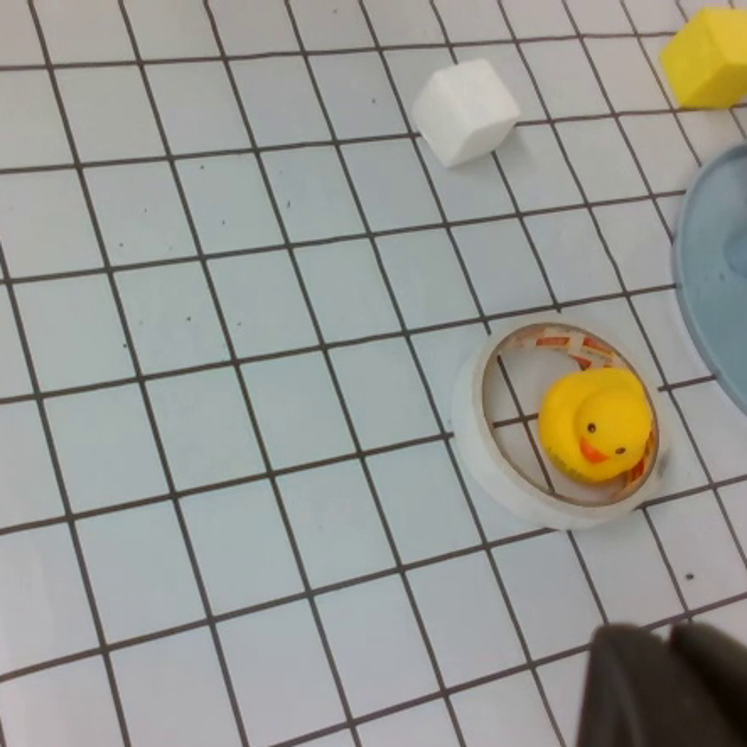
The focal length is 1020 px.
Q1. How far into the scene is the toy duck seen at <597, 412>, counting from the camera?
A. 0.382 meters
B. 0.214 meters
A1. A

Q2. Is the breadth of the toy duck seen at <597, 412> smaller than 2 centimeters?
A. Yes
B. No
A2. B

